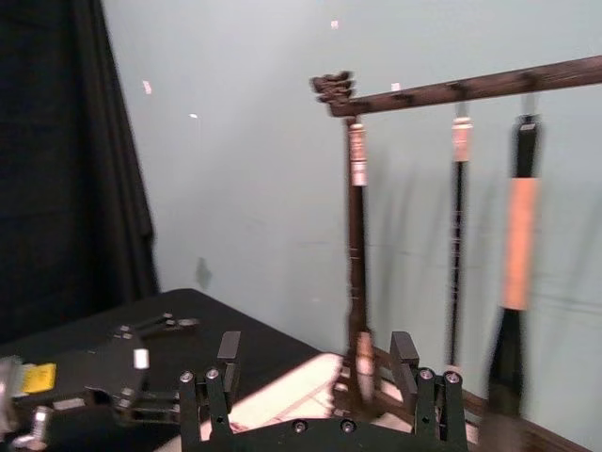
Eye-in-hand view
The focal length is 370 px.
From the look of it, the point at (27,104) is 775 mm from the camera.
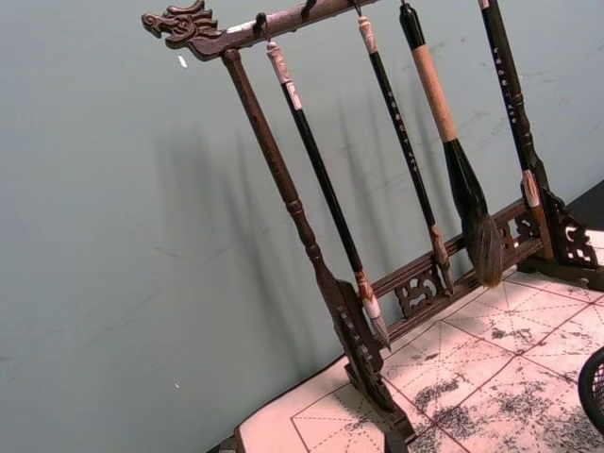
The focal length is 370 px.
From the look of it, the point at (241,188) is 347 mm from the camera.
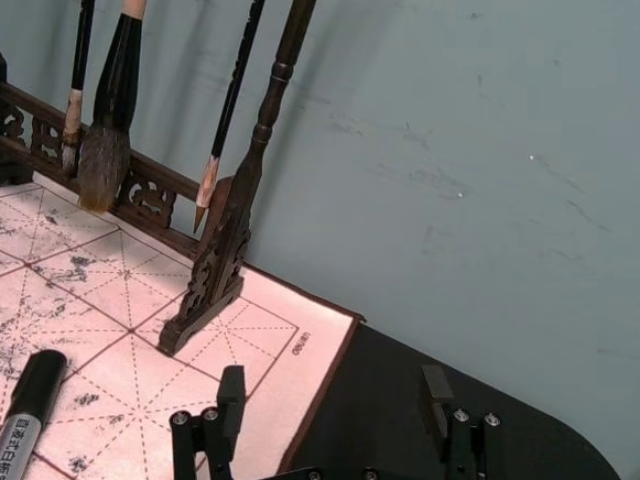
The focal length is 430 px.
From the look of it, the point at (246,189) is 299 mm from the camera.
